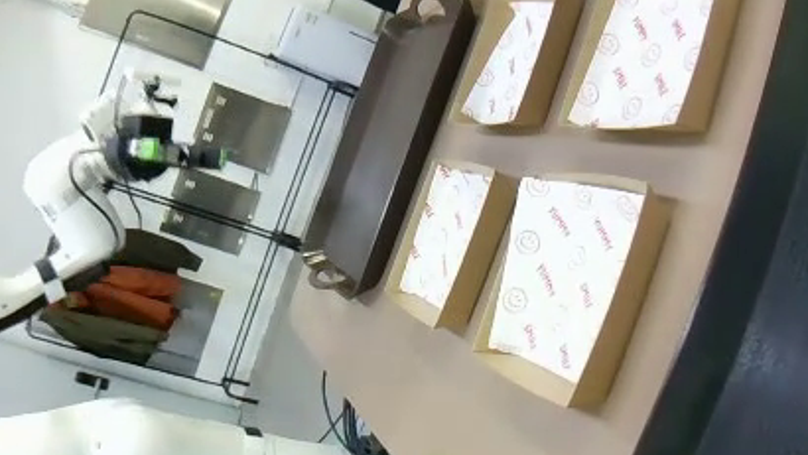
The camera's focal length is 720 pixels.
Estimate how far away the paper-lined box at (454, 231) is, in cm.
64.2
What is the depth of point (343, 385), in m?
0.822
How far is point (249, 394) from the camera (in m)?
4.391
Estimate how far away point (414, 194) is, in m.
0.793
